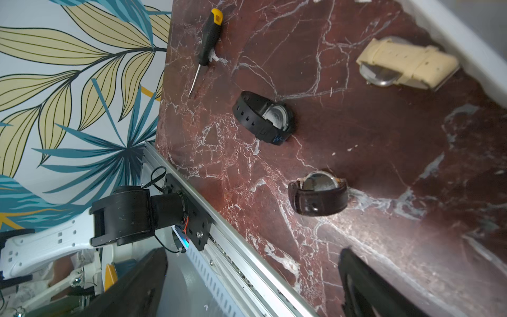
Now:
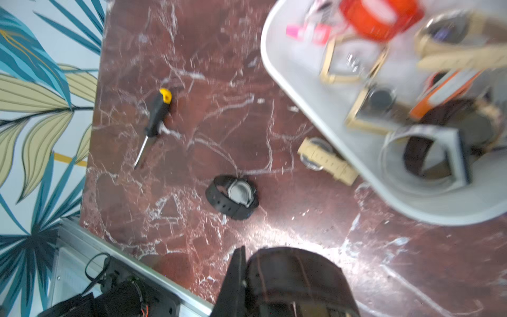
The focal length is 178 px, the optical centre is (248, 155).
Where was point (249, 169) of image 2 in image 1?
[290, 94]
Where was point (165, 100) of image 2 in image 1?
[215, 20]
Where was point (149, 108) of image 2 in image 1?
[203, 34]
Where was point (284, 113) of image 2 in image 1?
[347, 10]
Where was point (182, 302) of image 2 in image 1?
[213, 222]
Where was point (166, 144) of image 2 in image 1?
[215, 73]
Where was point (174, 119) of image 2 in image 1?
[224, 44]
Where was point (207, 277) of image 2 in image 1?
[234, 205]
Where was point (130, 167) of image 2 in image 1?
[187, 97]
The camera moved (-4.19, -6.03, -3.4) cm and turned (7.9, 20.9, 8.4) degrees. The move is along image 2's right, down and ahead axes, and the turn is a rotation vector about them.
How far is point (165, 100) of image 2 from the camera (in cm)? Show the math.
Same point in image 1: (215, 20)
Lens distortion: small, but non-square pixels can throw off triangulation
Depth ≈ 31.0 cm
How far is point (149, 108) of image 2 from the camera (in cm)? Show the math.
Same point in image 1: (203, 34)
Lens distortion: small, but non-square pixels can throw off triangulation
Depth ≈ 35.1 cm
